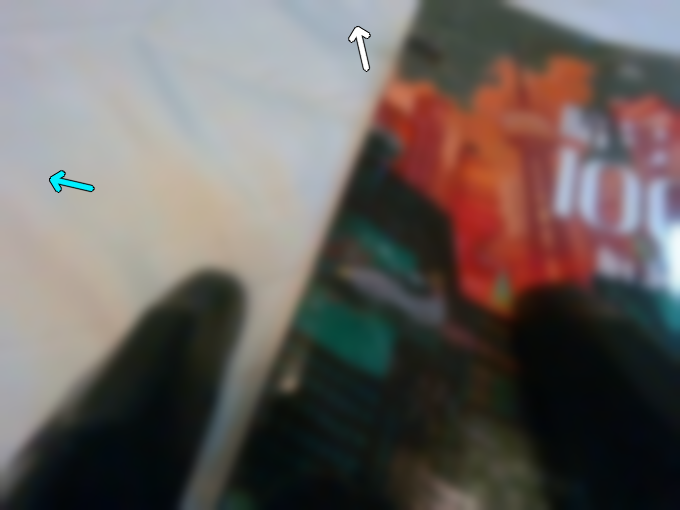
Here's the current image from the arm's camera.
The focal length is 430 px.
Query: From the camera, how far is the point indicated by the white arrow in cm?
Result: 15
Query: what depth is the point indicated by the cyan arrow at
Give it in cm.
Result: 11
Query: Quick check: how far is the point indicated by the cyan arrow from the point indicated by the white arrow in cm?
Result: 11
